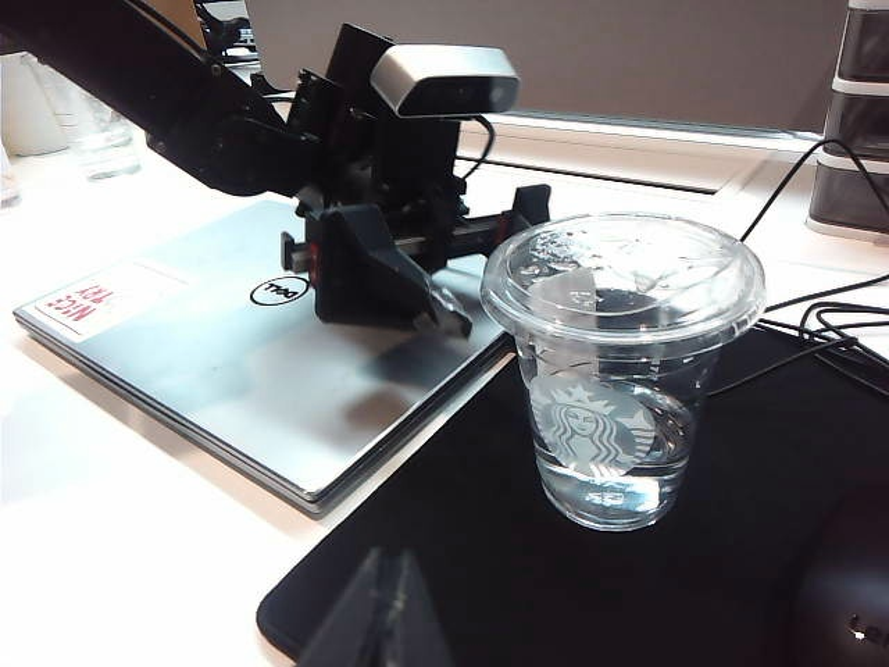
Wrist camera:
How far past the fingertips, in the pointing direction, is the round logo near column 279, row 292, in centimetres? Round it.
About 32 cm.
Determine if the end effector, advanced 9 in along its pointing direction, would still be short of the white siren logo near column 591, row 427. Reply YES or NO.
NO.
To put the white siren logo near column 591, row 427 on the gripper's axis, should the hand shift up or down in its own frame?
Down.
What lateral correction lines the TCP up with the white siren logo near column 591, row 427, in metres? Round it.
0.06 m to the right.
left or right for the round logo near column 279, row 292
Left.
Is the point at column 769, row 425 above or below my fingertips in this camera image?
Above.
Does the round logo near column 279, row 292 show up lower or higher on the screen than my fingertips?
Higher.
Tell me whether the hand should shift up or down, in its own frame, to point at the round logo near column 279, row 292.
Down.
